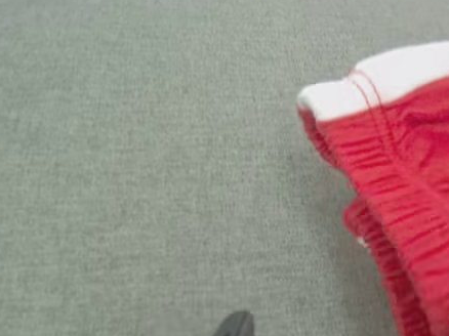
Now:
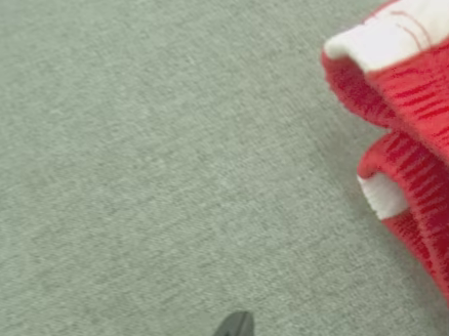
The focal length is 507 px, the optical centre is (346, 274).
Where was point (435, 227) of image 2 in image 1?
moved
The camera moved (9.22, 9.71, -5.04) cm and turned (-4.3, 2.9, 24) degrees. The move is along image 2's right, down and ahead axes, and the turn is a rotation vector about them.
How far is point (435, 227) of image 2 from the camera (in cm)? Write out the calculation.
In image 1: it moved, so can't triangulate
Depth by eye ≈ 13.5 cm
